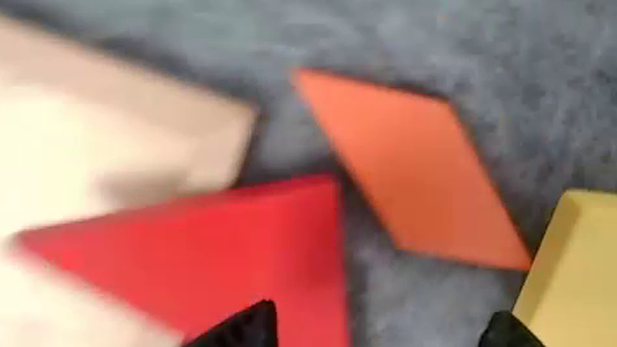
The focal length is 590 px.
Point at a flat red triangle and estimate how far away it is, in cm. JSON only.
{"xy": [222, 254], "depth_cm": 13.9}
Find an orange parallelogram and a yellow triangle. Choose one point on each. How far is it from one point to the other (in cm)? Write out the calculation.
Orange parallelogram: pixel (417, 170), depth: about 14.2 cm
Yellow triangle: pixel (616, 267), depth: about 14.0 cm
Offset across the image: about 5.2 cm
Depth offset = 14.2 - 14.0 = 0.2 cm
Total distance = sqrt(offset across the image^2 + depth offset^2) = sqrt(5.2^2 + 0.2^2) = 5.2 cm
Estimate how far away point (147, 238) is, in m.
0.136
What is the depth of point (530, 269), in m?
0.151
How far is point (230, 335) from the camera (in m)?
0.112
